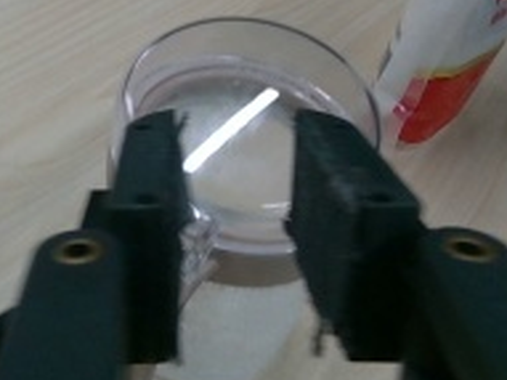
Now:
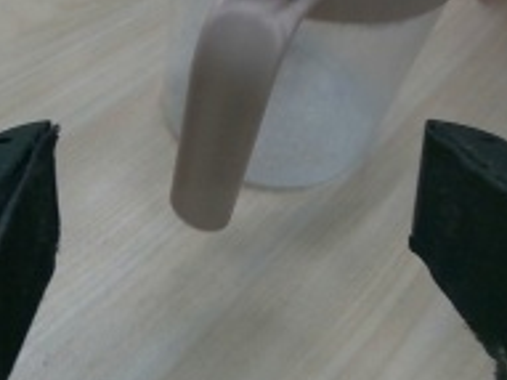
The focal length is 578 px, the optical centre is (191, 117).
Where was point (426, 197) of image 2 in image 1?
on the gripper
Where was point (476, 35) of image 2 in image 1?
hidden
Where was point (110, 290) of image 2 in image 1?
out of view
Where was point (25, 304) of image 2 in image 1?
on the gripper
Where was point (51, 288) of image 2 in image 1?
out of view
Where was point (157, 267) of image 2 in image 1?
out of view
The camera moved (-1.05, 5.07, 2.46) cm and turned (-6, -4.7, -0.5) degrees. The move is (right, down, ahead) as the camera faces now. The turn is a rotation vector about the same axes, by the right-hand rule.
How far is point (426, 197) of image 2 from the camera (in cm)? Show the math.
Match in image 1: it moves with the camera, so can't triangulate
Depth by eye ≈ 9.6 cm
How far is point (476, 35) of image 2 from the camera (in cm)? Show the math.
Match in image 1: hidden, so can't triangulate
Depth by eye ≈ 25.9 cm
